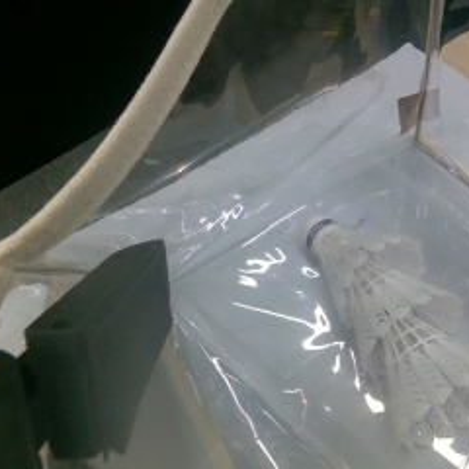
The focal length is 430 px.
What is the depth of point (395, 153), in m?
0.328
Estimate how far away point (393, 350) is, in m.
0.245
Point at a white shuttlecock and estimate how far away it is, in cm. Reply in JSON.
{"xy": [446, 382], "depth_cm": 23.4}
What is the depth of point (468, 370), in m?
0.235
